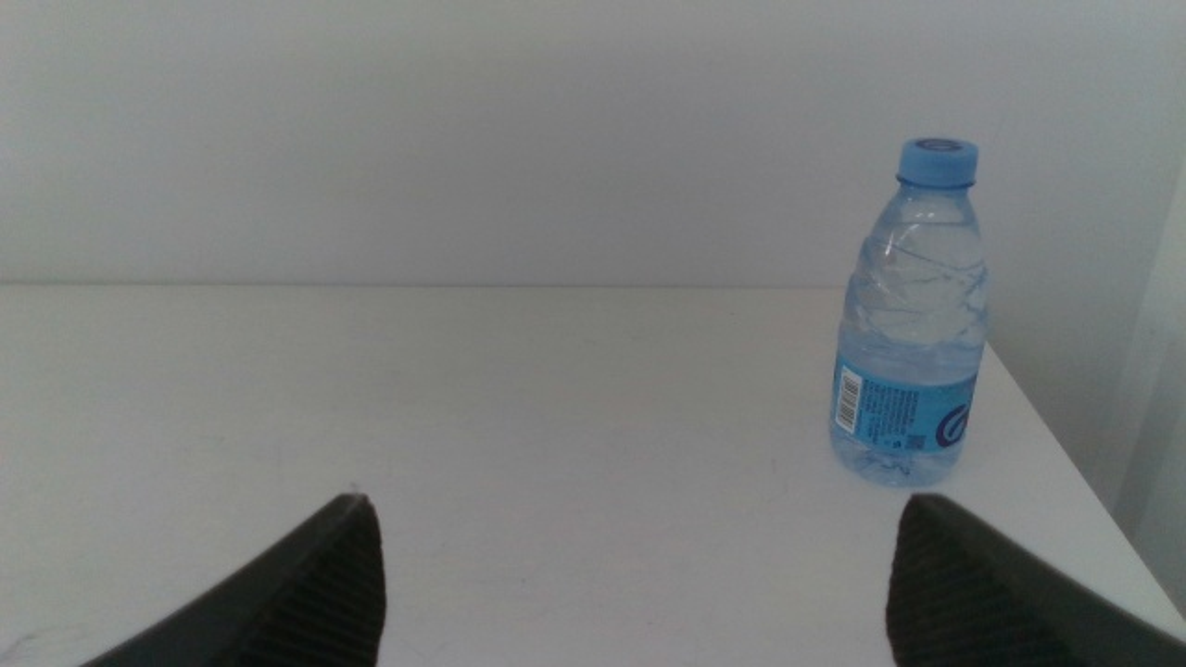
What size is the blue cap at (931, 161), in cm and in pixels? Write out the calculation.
True span ≈ 3.0 cm
Opposite edges: (901, 159), (974, 166)
Span in pixels = √((974 − 901)² + (166 − 159)²) = 73 px
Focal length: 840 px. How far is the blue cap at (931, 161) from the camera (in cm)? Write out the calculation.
Depth = focal length × true span ÷ span in pixels = 840 × 3.0 ÷ 73 = 34.5 cm
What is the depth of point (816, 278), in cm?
64.5
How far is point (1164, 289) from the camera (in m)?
0.60
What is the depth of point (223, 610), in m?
0.08
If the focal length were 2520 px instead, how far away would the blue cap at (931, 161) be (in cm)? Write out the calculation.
Depth = focal length × true span ÷ span in pixels = 2520 × 3.0 ÷ 73 = 103.6 cm
